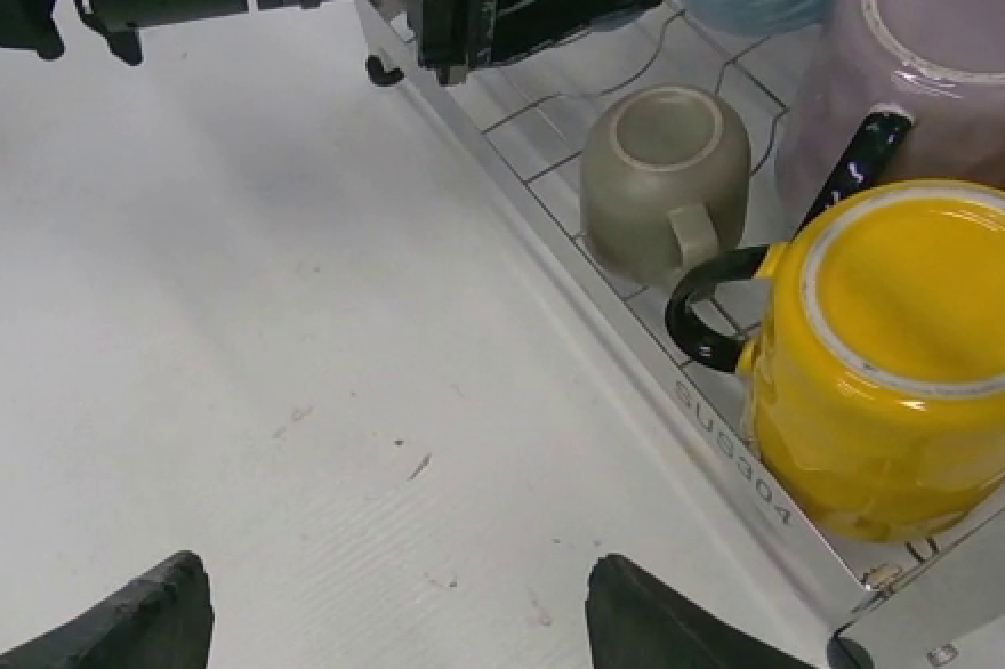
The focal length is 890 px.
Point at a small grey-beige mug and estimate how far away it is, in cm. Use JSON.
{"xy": [665, 156], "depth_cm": 32.0}
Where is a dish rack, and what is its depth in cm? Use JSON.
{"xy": [898, 601], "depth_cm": 26.9}
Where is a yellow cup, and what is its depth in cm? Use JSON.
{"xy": [935, 320], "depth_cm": 23.7}
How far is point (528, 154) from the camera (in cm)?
45.6
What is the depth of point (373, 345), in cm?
43.5
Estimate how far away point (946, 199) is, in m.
0.249
